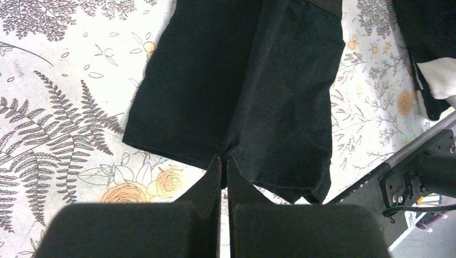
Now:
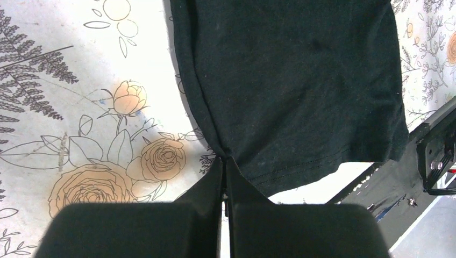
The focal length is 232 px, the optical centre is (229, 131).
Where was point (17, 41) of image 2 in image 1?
[96, 111]
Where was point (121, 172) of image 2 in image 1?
[144, 189]
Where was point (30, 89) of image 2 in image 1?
[98, 137]
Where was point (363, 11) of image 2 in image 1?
[315, 82]
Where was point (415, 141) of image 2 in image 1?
[377, 178]
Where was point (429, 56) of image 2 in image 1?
[380, 110]
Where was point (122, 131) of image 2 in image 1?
[146, 163]
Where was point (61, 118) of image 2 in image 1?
[112, 154]
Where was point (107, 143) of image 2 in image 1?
[136, 170]
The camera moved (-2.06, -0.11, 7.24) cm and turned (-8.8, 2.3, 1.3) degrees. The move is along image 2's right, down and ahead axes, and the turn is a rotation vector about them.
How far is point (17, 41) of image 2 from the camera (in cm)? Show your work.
Match in image 1: (96, 111)
Lens distortion: small
With the camera's turn undone = (96, 111) rotated by (8.8, -2.3, -1.3) degrees = (79, 77)
Parallax in x = 79 - 17 = 62 px
Pixels from centre = 79 - 229 = -150 px
Depth = (focal length * move right - pixels from centre * move ahead) / parallax = (232 * (-2.06) - (-150) * 7.24) / 62 = (-477.92 - (-1086)) / 62 = 608.08 / 62 = 9.8 cm
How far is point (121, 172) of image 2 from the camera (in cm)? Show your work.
Match in image 1: (144, 189)
Lens distortion: small
With the camera's turn undone = (144, 189) rotated by (8.8, -2.3, -1.3) degrees = (137, 155)
Parallax in y = 155 - 172 = -17 px
Pixels from centre = 155 - 131 = 24 px
Depth = (focal length * move down - pixels from centre * move ahead) / parallax = (232 * (-0.11) - 24 * 7.24) / (-17) = (-25.52 - 173.76) / (-17) = -199.28 / (-17) = 11.7 cm
